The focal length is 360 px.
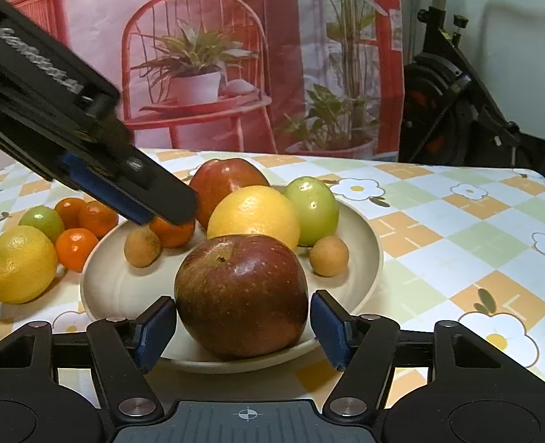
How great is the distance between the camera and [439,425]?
51 mm

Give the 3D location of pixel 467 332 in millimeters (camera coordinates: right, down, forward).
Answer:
(54, 30, 84)

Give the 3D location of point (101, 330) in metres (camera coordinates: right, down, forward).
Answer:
(-0.046, 0.030, 0.085)

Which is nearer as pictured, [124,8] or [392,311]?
[392,311]

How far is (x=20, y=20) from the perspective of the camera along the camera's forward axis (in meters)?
0.075

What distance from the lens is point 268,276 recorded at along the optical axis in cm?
12.8

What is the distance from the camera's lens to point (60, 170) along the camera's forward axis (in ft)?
0.550

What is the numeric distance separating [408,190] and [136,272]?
0.270 metres

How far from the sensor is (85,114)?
9.5 centimetres

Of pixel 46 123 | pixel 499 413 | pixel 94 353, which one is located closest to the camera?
pixel 499 413

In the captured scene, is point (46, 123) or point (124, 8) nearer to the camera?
point (46, 123)

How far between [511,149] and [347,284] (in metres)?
0.915

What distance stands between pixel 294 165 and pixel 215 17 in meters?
0.672

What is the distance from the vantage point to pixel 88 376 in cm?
16.5

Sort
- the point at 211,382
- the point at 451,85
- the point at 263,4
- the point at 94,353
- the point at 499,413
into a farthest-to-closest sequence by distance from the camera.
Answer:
the point at 451,85, the point at 263,4, the point at 211,382, the point at 94,353, the point at 499,413

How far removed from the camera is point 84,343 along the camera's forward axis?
0.270ft

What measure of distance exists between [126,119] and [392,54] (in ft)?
2.922

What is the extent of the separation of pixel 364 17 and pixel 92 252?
3.687 feet

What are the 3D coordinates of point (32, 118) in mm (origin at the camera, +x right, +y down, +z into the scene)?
(-86, -38, 105)

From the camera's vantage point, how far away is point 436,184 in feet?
1.191

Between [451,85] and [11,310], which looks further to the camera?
[451,85]

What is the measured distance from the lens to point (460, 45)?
1.234 metres

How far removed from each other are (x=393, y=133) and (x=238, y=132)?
0.584m
